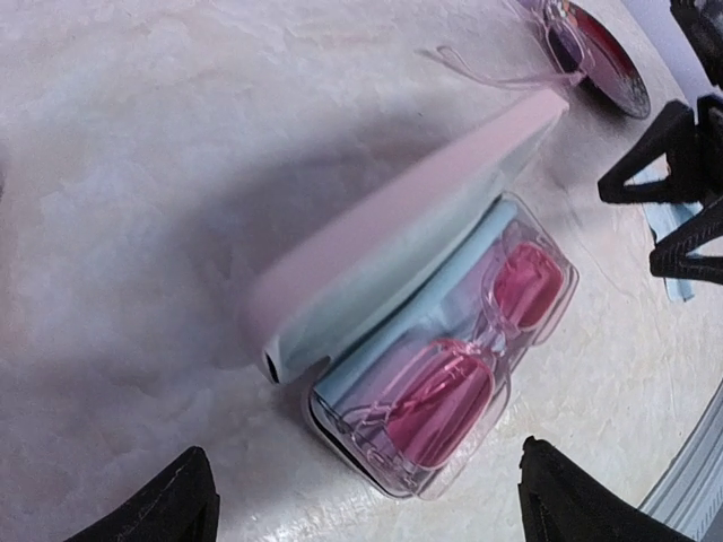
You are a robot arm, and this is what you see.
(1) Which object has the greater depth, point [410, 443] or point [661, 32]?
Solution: point [661, 32]
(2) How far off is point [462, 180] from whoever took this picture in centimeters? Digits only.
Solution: 11.4
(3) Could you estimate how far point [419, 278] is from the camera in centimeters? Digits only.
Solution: 17.1
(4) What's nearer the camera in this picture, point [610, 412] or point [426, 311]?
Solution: point [426, 311]
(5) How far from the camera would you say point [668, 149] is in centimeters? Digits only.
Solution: 17.7
